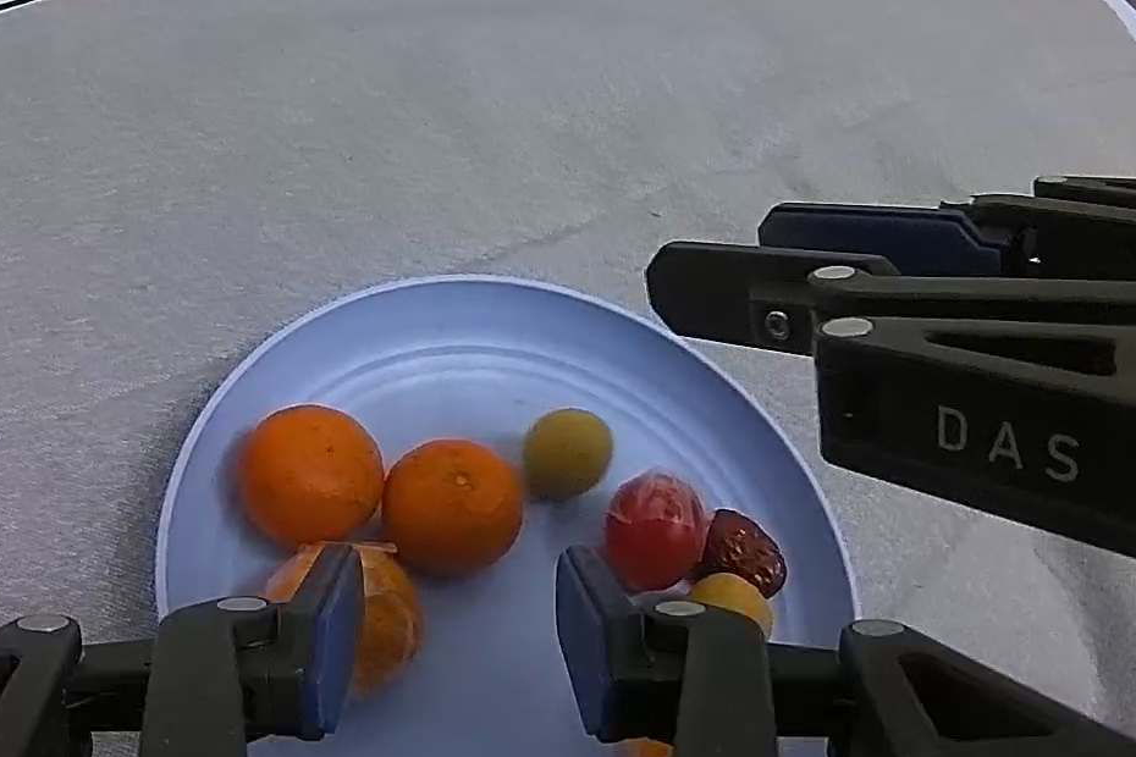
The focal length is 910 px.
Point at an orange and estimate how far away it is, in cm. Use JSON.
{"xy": [310, 465], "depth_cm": 22.4}
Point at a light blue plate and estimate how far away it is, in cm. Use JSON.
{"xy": [474, 729], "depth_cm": 22.0}
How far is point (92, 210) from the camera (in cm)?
29.0
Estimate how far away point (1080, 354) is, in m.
0.094
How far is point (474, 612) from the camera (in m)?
0.239
